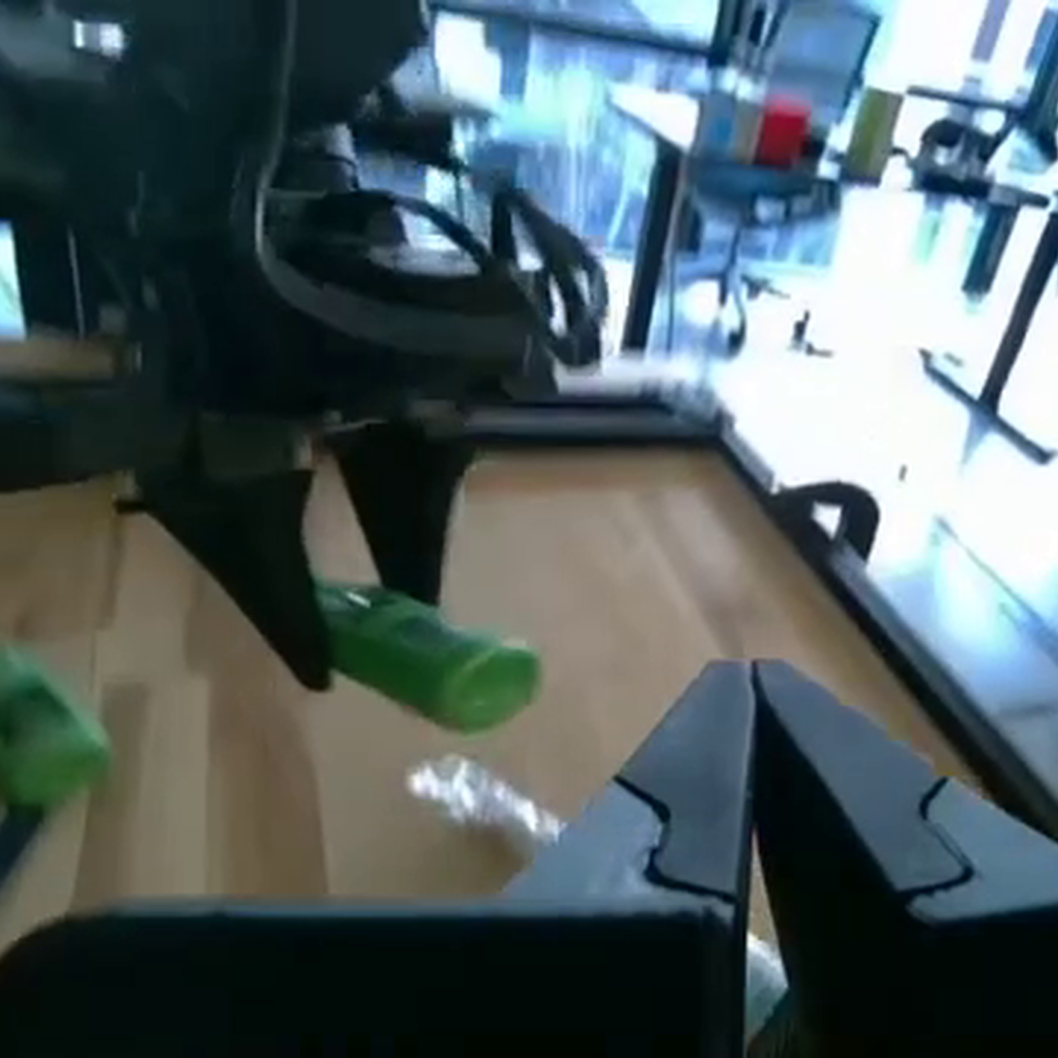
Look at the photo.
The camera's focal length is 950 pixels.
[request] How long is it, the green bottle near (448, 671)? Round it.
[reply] It comes to about 3 inches.
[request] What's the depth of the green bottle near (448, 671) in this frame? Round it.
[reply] Looks like 11 inches.
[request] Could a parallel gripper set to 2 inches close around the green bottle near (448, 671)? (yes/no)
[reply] Yes
